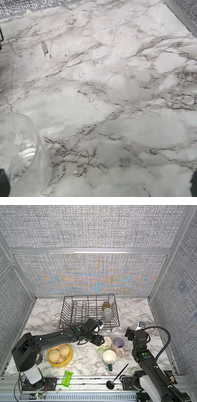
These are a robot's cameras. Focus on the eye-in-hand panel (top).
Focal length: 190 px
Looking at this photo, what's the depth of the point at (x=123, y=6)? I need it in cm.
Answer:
About 42.5 centimetres from the camera.
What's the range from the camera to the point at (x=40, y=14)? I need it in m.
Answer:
About 0.444 metres.
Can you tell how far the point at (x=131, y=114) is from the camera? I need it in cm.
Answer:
That's 27.0 centimetres.
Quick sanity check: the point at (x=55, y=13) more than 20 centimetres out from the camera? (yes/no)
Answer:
Yes.
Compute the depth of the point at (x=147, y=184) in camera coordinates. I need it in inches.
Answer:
8.8 inches from the camera.
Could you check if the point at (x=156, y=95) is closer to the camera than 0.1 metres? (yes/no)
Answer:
No.
